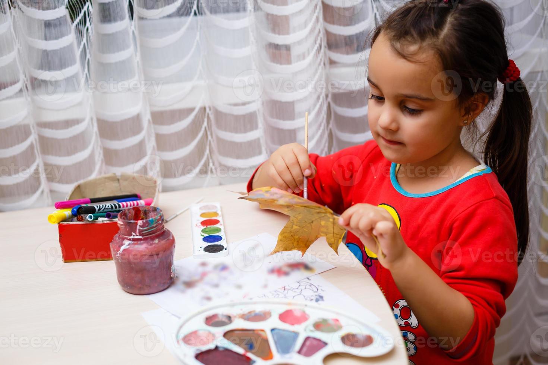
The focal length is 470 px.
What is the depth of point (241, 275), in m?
0.646
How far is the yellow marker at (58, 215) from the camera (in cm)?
70.2
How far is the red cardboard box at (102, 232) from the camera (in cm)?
69.4
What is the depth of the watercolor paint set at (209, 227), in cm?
78.0
